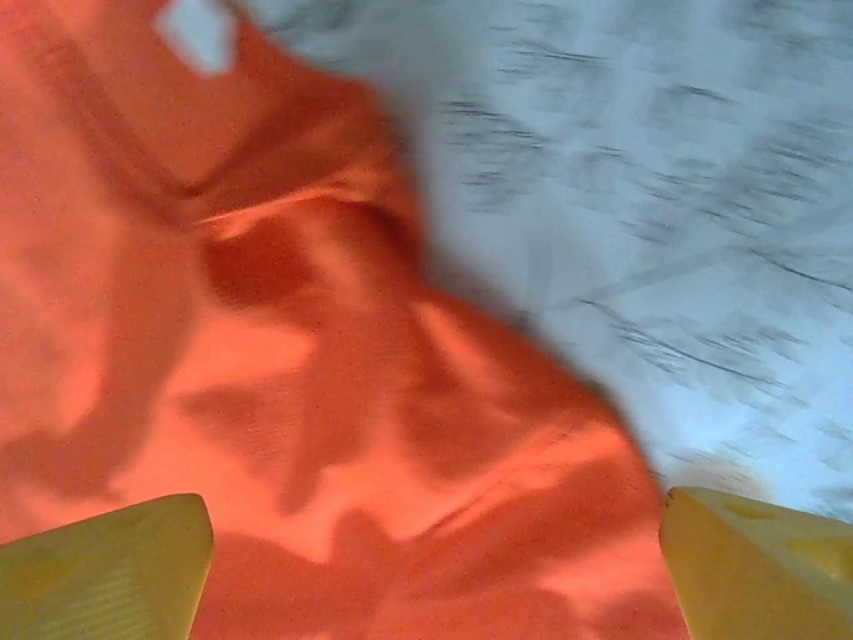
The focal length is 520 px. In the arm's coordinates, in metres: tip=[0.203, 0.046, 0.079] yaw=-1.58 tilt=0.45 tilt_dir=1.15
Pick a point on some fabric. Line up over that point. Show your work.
Fabric: at (227, 330)
Going straight down, the gripper lands at: (523, 390)
Offset right in the picture ≈ -0.100 m
Offset up in the picture ≈ 0.010 m
Picture right, in the arm's axes = (cos(yaw), sin(yaw)) = (cos(-1.58), sin(-1.58)) = (-0.009, -1.000)
Picture up, in the arm's axes = (-sin(yaw), cos(yaw)) = (1.000, -0.009)
Move = offset right × picture right + offset up × picture up = -0.100 × (-0.009, -1.000) + 0.010 × (1.000, -0.009) = (0.011, 0.100) m
Goal = tip + move = (0.203, 0.046) + (0.011, 0.100) = (0.214, 0.146) m
Distance to move = √(0.011² + 0.100²) = 0.101 m
Lined up to begin with (within 0.02 m)? 0.101 ≥ 0.02, so no
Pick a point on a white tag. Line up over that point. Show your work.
White tag: at (200, 27)
Going straight down, the gripper lands at: (523, 390)
Offset right in the picture ≈ -0.108 m
Offset up in the picture ≈ 0.107 m
Picture right, in the arm's axes = (cos(yaw), sin(yaw)) = (cos(-1.58), sin(-1.58)) = (-0.009, -1.000)
Picture up, in the arm's axes = (-sin(yaw), cos(yaw)) = (1.000, -0.009)
Move = offset right × picture right + offset up × picture up = -0.108 × (-0.009, -1.000) + 0.107 × (1.000, -0.009) = (0.108, 0.107) m
Goal = tip + move = (0.203, 0.046) + (0.108, 0.107) = (0.311, 0.153) m
Distance to move = √(0.108² + 0.107²) = 0.152 m
Lined up to begin with (within 0.02 m)? 0.152 ≥ 0.02, so no
